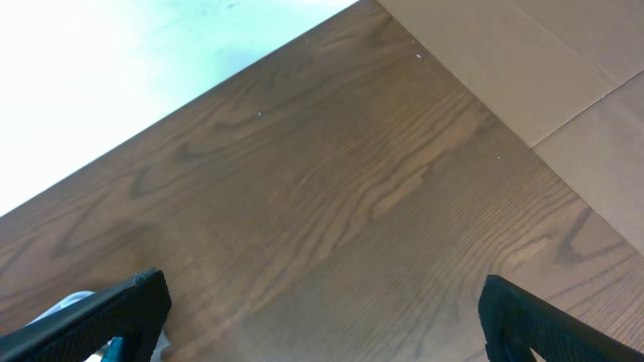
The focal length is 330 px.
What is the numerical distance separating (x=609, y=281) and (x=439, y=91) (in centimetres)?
37.8

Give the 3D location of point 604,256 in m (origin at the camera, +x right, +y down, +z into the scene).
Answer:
(0.416, 0.113, 0.472)

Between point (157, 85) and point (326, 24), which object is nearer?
point (157, 85)

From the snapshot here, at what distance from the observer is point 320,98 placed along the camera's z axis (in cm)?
56.8

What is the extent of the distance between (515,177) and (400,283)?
0.25 meters

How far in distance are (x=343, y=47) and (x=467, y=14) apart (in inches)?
9.02

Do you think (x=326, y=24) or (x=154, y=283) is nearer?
(x=154, y=283)

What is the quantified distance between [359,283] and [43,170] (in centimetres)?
54.3

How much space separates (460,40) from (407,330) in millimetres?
491

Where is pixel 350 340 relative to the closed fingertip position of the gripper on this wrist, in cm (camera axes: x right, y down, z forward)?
(4.4, 18.6, 35.1)

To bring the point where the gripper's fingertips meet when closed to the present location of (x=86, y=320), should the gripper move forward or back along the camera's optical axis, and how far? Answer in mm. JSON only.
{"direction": "back", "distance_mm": 25}

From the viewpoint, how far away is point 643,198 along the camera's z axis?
48.5cm

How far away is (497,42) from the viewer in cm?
55.8

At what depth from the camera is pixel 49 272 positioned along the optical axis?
19.15 inches

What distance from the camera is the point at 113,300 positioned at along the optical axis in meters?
0.08

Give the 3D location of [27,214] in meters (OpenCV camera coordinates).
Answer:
(-0.465, 0.056, 0.516)

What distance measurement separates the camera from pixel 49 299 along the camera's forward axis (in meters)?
0.47

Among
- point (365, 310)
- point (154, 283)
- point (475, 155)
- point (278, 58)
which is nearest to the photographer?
point (154, 283)

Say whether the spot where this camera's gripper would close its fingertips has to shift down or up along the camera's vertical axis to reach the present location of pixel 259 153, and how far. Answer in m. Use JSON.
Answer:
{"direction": "up", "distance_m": 0.078}

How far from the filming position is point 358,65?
1.928 ft

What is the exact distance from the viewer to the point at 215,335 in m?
0.45

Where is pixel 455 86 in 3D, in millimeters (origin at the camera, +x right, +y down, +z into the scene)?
(238, -162, 568)

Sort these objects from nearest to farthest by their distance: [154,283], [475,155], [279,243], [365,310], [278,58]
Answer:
[154,283]
[365,310]
[279,243]
[475,155]
[278,58]

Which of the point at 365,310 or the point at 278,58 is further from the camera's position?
the point at 278,58

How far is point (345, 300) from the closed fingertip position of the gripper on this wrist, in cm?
39.4

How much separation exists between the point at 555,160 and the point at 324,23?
1.527 feet

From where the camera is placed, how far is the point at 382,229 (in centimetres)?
49.3
